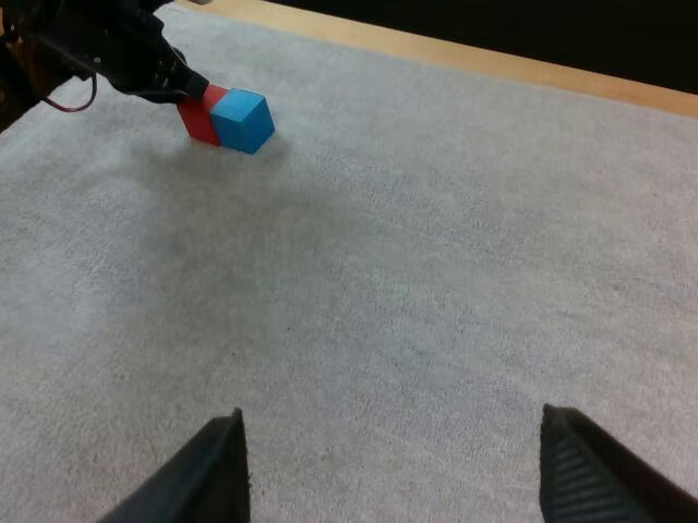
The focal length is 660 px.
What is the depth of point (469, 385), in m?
0.451
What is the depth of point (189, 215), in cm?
59.5
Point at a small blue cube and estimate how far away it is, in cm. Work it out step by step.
Pixel: (241, 119)
Edge pixels: (221, 142), (264, 99)
Size in the image = √((264 − 221)² + (142 − 99)²) = 61 px
Physical size ≈ 5.9 cm
Depth = focal length × physical size / size in the image = 660 × 5.9 / 61 = 63.8 cm
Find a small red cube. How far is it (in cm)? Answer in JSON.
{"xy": [194, 113], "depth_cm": 62.4}
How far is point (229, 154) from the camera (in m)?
0.638
